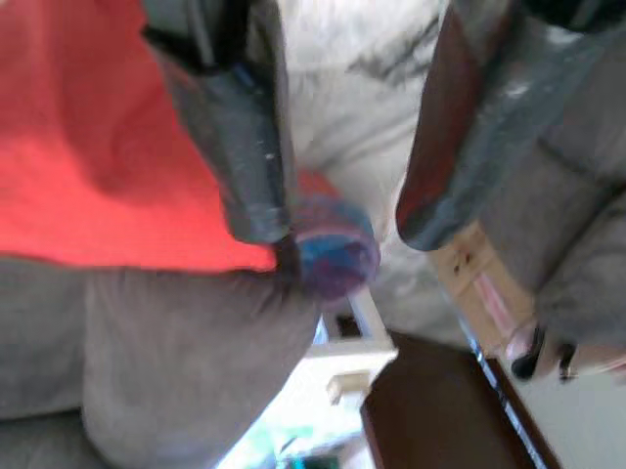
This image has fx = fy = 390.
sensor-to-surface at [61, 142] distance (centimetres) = 30.6
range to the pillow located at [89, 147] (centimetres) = 31.6
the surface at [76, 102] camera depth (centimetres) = 33.3
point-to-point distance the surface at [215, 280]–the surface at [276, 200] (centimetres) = 34.9
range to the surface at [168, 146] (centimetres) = 36.3
